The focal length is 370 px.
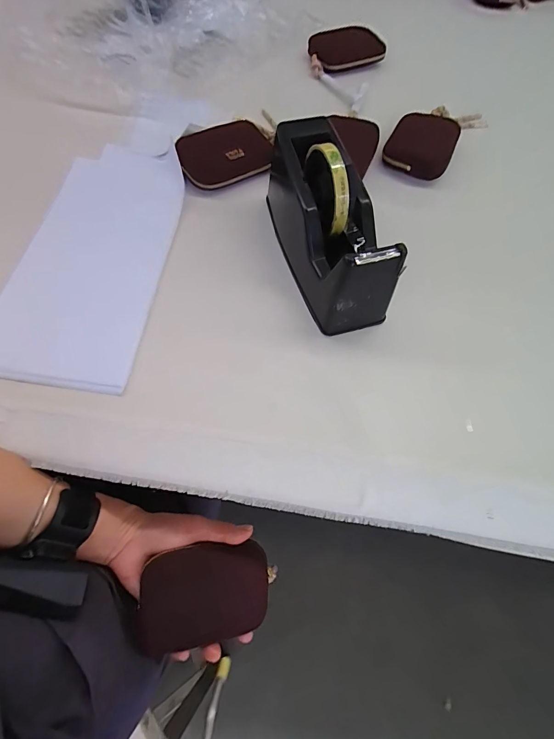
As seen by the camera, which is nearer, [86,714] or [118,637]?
[86,714]

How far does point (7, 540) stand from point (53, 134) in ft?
1.71

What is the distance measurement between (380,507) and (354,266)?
0.639 feet

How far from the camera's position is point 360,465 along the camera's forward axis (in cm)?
31.4

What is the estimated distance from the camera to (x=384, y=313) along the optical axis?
36.4 centimetres

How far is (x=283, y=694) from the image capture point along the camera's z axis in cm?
81.7

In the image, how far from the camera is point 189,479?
300 millimetres

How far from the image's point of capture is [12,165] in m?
0.53

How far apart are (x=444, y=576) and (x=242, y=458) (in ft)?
3.00

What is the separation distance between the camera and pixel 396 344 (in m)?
0.37

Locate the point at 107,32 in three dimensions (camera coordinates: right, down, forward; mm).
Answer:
(-259, -513, 559)

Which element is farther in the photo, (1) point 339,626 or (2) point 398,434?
(1) point 339,626

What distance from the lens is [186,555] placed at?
1.123ft

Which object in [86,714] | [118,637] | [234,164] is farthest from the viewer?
[234,164]

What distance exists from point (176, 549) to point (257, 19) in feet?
2.55

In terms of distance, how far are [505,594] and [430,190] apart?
946mm

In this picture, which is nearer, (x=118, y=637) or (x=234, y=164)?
(x=118, y=637)

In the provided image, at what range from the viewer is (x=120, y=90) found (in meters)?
0.48

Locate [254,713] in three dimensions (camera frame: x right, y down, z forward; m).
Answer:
(-0.048, 0.744, 0.794)

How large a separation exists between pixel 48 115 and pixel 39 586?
56.8 cm

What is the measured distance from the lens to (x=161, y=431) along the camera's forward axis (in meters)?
0.31

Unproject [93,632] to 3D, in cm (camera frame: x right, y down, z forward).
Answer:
(-15.1, 21.6, 30.1)

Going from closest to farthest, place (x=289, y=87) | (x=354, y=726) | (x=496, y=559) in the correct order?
(x=289, y=87) → (x=354, y=726) → (x=496, y=559)
